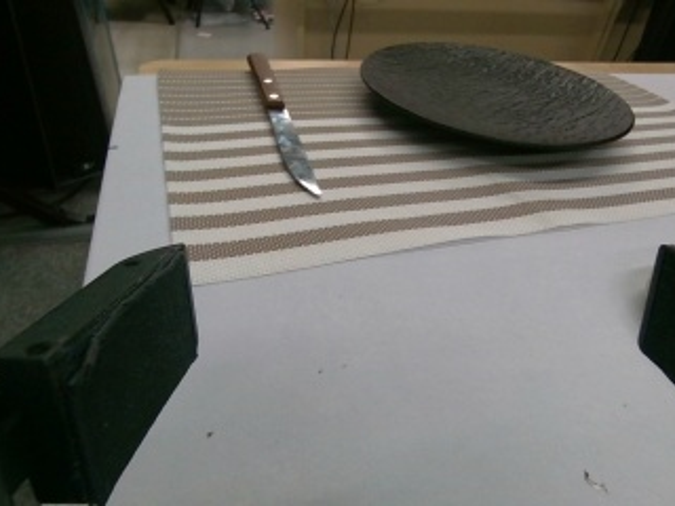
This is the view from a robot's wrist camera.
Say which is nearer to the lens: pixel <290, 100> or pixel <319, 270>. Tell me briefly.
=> Closer: pixel <319, 270>
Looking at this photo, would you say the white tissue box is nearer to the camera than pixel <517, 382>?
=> I can't spot any white tissue box.
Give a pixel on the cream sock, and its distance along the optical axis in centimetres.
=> I can't answer that: there isn't a cream sock in the photo.
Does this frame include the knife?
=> yes
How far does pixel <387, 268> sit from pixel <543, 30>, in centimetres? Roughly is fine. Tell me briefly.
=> It comes to 177 cm.
